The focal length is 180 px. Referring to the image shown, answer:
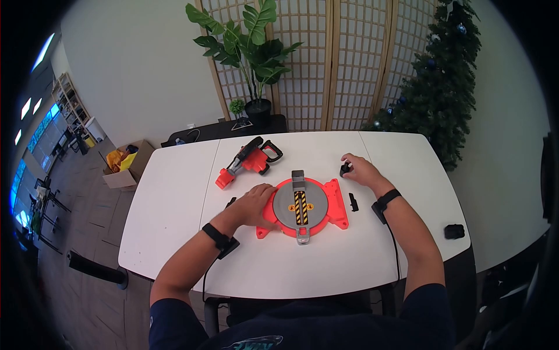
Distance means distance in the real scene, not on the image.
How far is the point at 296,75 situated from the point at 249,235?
3.421ft

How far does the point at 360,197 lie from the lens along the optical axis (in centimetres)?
52.4

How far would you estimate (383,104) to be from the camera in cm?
119.4

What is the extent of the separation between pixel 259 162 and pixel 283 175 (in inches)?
3.59

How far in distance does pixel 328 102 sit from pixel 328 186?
922 mm

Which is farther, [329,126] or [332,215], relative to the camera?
[329,126]

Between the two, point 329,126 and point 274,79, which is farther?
point 329,126

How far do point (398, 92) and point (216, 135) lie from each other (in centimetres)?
143.9

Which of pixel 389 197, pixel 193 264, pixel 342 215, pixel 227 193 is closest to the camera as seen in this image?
pixel 193 264

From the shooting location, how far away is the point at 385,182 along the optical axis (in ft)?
1.363

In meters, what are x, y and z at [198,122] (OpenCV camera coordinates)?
(-0.761, -0.493, 1.414)

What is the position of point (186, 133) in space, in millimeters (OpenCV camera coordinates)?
(-802, -367, 1294)

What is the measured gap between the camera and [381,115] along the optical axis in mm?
1118

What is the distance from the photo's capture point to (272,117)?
3.955ft

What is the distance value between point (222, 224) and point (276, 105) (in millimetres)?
1102

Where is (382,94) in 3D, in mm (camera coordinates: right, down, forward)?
(778, -650, 1130)

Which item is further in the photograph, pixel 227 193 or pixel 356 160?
pixel 227 193

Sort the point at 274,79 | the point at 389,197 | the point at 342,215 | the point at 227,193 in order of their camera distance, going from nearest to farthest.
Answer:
the point at 389,197 → the point at 342,215 → the point at 227,193 → the point at 274,79

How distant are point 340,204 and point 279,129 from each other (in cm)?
89.5

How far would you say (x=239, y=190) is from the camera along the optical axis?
0.573 meters

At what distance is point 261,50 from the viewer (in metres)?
0.854

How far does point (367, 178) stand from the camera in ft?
1.478

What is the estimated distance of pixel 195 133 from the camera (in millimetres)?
1263
